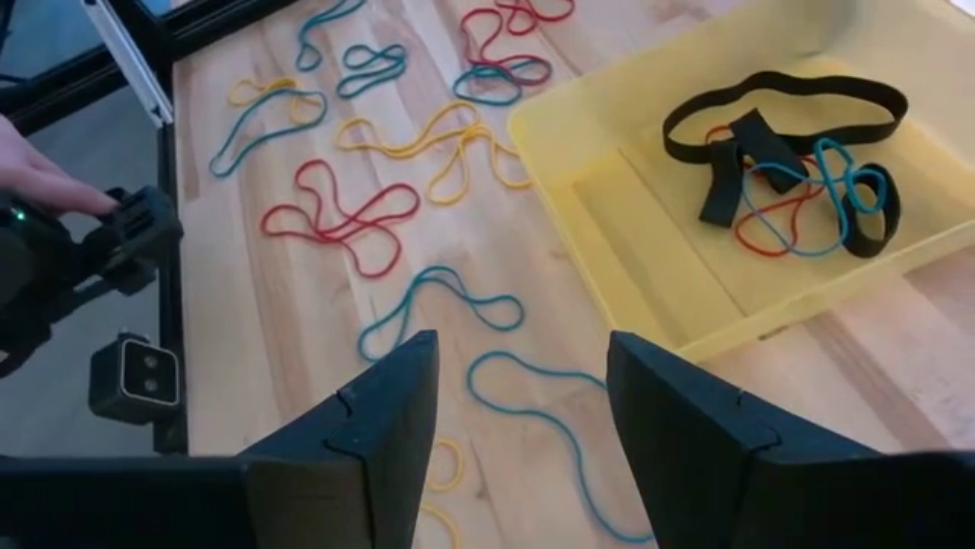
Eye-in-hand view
what is distance of the translucent yellow bin at (x=611, y=199) to the camera
=> Roughly 346 millimetres
Does aligning the hand with the translucent yellow bin at (x=611, y=199) involve moving right? True or false?
=> True
